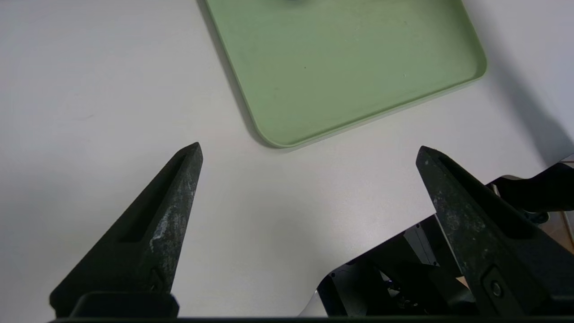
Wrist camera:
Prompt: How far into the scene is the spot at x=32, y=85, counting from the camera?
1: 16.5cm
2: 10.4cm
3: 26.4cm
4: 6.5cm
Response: 3

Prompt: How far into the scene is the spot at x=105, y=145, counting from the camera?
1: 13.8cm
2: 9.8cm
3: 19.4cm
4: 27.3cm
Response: 4

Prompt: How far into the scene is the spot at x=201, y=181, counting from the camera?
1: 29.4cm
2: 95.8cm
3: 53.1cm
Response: 1

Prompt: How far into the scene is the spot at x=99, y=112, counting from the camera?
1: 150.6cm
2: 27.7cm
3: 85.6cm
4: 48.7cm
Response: 2

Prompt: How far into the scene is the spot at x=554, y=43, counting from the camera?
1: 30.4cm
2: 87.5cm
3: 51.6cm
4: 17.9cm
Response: 3

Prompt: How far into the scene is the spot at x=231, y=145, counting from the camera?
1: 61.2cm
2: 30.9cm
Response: 2

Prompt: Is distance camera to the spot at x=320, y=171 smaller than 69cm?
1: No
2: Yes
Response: 2

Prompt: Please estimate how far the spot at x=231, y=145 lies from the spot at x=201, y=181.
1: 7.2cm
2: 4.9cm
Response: 2

